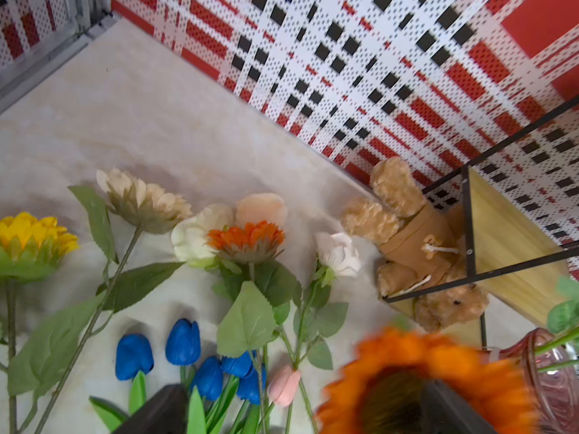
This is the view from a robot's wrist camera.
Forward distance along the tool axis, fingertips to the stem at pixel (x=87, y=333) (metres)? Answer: It's 0.136 m.
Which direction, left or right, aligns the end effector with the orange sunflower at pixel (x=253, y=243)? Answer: For the orange sunflower at pixel (x=253, y=243), it's left.
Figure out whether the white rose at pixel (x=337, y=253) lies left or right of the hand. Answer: Right.
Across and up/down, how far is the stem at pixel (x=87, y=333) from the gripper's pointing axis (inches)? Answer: To center the stem at pixel (x=87, y=333) on the tool axis, the gripper moves 8.1 in left and 4.1 in down.
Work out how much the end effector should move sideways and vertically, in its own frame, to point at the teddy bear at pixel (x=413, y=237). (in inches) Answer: Aligning the claw with the teddy bear at pixel (x=413, y=237) in the gripper frame takes 7.3 in right and 4.5 in down.
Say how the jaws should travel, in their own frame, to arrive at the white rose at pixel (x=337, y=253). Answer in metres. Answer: In the end effector's own frame, reaching the white rose at pixel (x=337, y=253) takes a move of 0.053 m right, 0.114 m down and 0.298 m forward.
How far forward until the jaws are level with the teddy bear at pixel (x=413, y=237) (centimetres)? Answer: Estimated 35.1 cm.
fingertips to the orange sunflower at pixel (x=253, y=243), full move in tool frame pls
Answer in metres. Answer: You'd move 0.055 m left, 0.054 m down and 0.213 m forward.
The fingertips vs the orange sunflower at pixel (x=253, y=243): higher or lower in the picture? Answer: In the picture, the fingertips appear lower than the orange sunflower at pixel (x=253, y=243).
